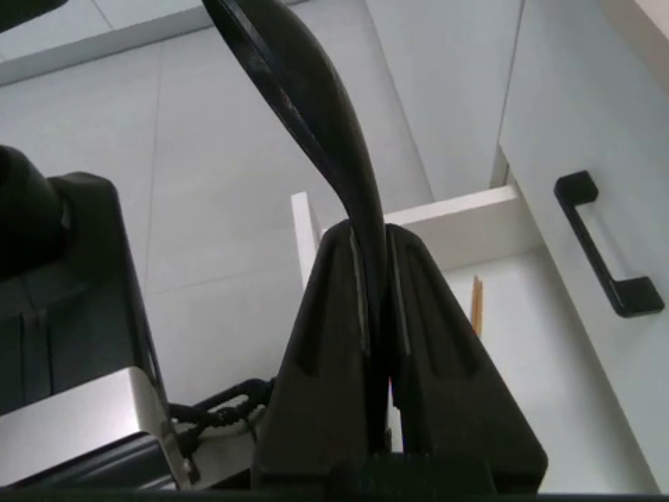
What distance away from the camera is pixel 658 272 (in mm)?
215

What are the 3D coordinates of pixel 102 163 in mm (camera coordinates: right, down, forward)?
(-735, -277, 1447)

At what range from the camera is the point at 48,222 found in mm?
375

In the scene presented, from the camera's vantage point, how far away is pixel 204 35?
164.0cm

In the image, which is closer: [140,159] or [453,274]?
[453,274]

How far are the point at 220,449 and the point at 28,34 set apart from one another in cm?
158.1

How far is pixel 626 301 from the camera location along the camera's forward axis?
0.773 feet

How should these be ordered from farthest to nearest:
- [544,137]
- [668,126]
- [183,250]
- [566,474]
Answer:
[183,250], [566,474], [544,137], [668,126]

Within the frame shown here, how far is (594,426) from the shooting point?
463mm

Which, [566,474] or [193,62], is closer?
[566,474]

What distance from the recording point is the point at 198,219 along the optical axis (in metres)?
1.247

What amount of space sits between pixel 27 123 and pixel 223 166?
0.894m

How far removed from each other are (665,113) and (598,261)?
0.099 metres

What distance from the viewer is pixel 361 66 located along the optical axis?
1329 mm

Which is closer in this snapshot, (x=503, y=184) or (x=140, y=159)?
(x=503, y=184)

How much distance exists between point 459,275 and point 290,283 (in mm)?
582

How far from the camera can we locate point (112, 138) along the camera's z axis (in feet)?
4.903

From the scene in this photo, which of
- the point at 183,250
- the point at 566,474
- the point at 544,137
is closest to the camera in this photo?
the point at 544,137

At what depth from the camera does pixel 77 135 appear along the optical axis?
1546 mm

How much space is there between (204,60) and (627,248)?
160.3 cm

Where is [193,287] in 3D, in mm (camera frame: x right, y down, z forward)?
(-354, 93, 1149)

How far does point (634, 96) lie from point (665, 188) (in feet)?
0.139

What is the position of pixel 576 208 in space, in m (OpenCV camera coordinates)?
(0.146, -0.026, 0.272)
